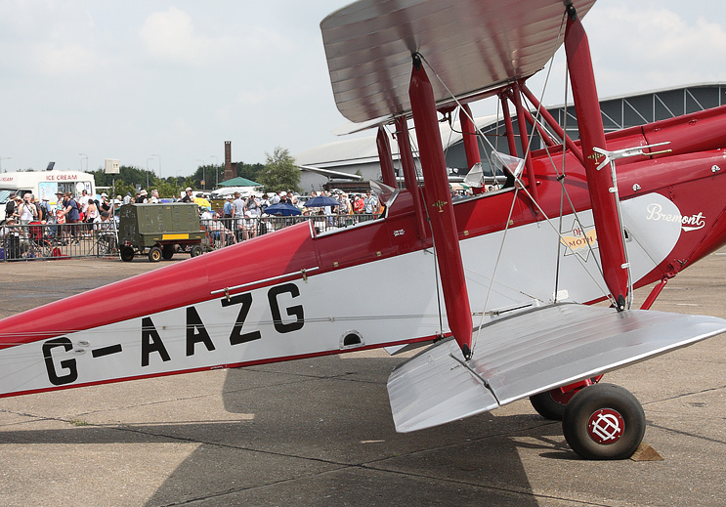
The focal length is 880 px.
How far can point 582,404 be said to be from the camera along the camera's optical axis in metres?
5.68

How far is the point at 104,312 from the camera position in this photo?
6.22m

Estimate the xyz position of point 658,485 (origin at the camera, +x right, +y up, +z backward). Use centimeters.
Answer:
(169, -134, -529)

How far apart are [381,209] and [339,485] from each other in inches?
110

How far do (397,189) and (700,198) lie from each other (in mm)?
2290

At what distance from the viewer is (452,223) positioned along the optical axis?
5.76 metres

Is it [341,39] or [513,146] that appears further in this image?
[513,146]

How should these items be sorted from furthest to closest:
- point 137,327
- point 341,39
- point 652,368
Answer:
point 652,368, point 137,327, point 341,39

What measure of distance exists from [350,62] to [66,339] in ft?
9.16

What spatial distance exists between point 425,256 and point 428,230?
20 cm

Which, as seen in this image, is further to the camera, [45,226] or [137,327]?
[45,226]

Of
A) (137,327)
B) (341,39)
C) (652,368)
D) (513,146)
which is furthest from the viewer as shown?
(652,368)

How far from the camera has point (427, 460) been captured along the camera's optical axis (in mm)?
5845

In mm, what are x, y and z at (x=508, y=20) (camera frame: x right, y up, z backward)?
(923, 1495, -5760)

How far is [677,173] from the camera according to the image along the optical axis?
6.88m

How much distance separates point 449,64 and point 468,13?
1133mm

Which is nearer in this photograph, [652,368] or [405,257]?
[405,257]

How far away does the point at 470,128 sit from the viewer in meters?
7.78

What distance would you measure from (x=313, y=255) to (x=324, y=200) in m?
37.2

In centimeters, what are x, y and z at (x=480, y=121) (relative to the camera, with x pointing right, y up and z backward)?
(143, 162, -1105)

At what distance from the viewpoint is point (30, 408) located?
23.8 feet

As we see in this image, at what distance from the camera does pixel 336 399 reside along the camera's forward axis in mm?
7856

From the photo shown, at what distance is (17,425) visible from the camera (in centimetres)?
670
